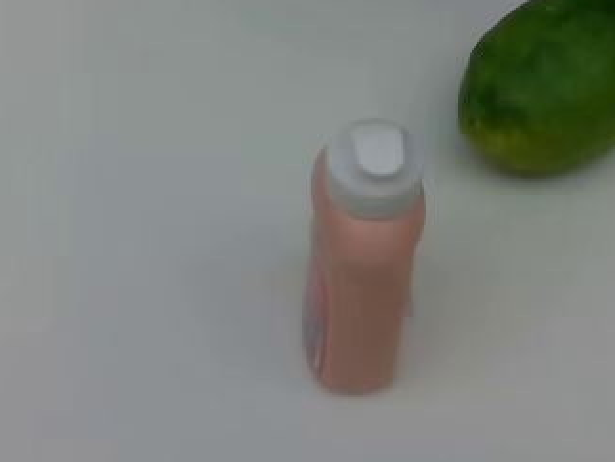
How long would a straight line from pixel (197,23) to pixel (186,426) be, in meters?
0.190 meters
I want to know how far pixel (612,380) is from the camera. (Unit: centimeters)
41.3 centimeters
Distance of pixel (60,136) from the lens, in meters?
0.462 meters
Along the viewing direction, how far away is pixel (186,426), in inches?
15.5 inches
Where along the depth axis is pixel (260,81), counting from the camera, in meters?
0.485 meters
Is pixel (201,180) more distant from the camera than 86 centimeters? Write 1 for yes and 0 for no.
0
